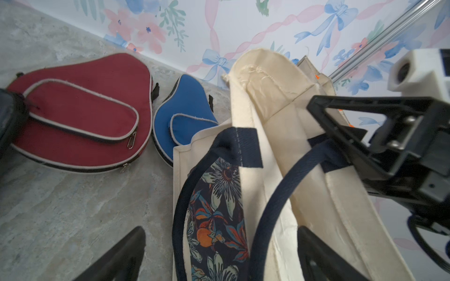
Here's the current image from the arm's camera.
<question>How far should you strafe to line up with the canvas bag located at (274, 88)?</question>
<answer>6.5 cm right.</answer>
<question>Does the TCP fall short of the canvas bag located at (274, 88) after 6 cm along its heading? (Y/N)</question>
<answer>Y.</answer>
